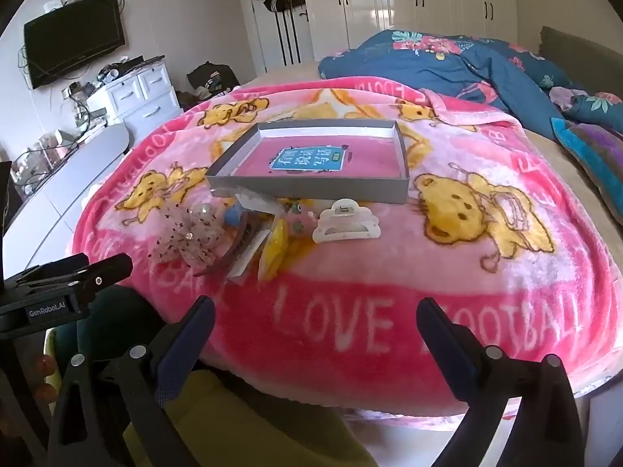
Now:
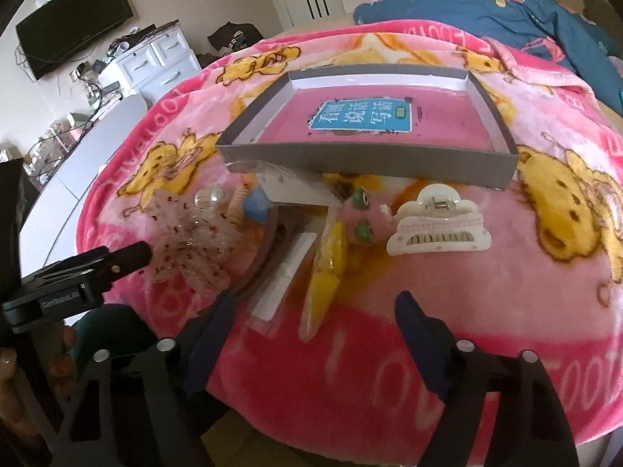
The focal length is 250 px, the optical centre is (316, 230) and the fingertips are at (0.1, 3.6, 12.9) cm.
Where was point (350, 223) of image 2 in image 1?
[289, 223]
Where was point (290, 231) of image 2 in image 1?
[254, 228]
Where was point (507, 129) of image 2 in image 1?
[407, 164]
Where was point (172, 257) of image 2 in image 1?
[174, 245]
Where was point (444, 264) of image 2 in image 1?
[349, 246]
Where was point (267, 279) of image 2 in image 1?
[239, 255]
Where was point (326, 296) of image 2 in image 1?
[273, 266]
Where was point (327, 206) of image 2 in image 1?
[275, 214]
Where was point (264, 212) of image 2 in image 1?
[238, 218]
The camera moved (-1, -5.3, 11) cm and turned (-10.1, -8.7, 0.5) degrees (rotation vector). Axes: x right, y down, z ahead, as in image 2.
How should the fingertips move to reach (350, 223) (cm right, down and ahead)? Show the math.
Same point in image 1: (289, 223)
Lens distortion: small
Without the rotation = (289, 223) rotated by (10.1, 8.7, -0.5) degrees = (327, 178)
Parallax in y = 178 - 223 = -45 px
Pixels from centre = 178 - 230 = -52 px
Depth = (focal length * move down - pixels from centre * move ahead) / parallax = (250 * (-5.3) - (-52) * 11) / (-45) = (-1325 - (-572)) / (-45) = -753 / (-45) = 16.7 cm
Right of the camera = (x - centre x) * depth / focal length = (350 - 316) * 16.7 / 250 = 2.3 cm
Down from the camera = (y - centre y) * depth / focal length = (223 - 230) * 16.7 / 250 = -0.5 cm
From the fingertips = (right, down, depth) - fingertips = (2.3, -0.5, 16.7) - (0.1, 3.6, 12.9) = (2.2, -4.1, 3.8) cm
Between the fingers? no
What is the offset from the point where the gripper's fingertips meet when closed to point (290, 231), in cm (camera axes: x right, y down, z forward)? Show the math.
Same point in image 1: (254, 228)
Lens distortion: small
Without the rotation = (254, 228) rotated by (10.1, 8.7, -0.5) degrees = (292, 184)
Parallax in y = 184 - 231 = -47 px
Pixels from centre = 184 - 230 = -46 px
Depth = (focal length * move down - pixels from centre * move ahead) / parallax = (250 * (-5.3) - (-46) * 11) / (-47) = (-1325 - (-506)) / (-47) = -819 / (-47) = 17.4 cm
Right of the camera = (x - centre x) * depth / focal length = (290 - 316) * 17.4 / 250 = -1.8 cm
Down from the camera = (y - centre y) * depth / focal length = (231 - 230) * 17.4 / 250 = 0.1 cm
From the fingertips = (right, down, depth) - fingertips = (-1.8, 0.1, 17.4) - (0.1, 3.6, 12.9) = (-1.9, -3.5, 4.5) cm
Between the fingers? no
